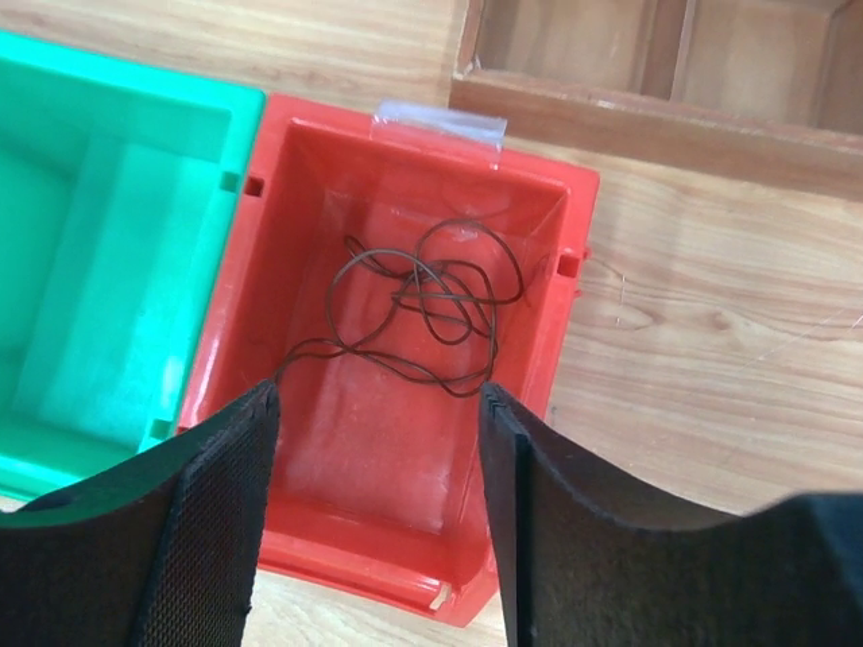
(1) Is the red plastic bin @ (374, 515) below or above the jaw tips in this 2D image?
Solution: Below
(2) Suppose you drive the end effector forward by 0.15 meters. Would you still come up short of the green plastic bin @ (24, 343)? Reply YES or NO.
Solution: NO
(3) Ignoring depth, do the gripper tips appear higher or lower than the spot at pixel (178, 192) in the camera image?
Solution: Lower
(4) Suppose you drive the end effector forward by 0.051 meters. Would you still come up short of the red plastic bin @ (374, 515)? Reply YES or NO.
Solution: NO
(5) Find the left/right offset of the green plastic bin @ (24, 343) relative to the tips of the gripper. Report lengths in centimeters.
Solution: Left 17.5 centimeters
